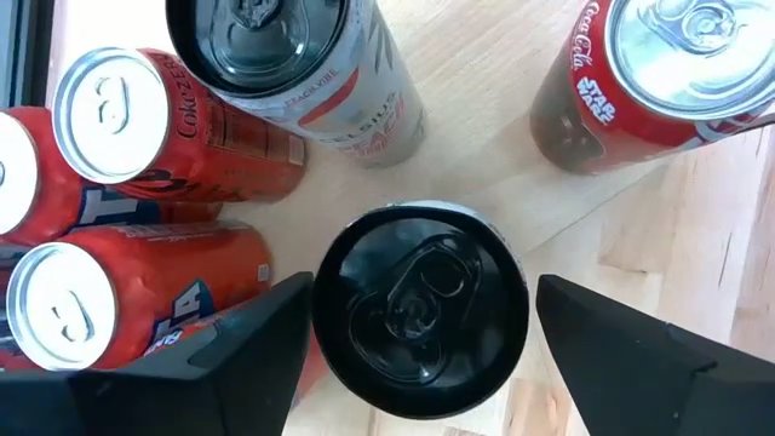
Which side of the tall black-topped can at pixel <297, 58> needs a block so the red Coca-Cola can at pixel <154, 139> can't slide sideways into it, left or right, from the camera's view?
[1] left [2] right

[1] left

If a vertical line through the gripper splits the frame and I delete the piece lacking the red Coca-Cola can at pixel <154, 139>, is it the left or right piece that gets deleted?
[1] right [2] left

[1] right

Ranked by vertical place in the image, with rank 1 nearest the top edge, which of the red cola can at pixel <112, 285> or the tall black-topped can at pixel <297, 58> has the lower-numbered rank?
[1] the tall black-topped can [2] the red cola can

[1] the tall black-topped can

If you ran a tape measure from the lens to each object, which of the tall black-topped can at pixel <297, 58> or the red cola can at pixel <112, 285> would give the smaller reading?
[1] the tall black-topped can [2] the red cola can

[1] the tall black-topped can

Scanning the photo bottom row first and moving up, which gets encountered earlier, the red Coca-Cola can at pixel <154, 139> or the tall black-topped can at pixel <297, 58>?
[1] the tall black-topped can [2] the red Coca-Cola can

[2] the red Coca-Cola can

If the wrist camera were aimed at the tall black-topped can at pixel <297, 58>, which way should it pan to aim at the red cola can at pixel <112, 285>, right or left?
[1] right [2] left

[2] left

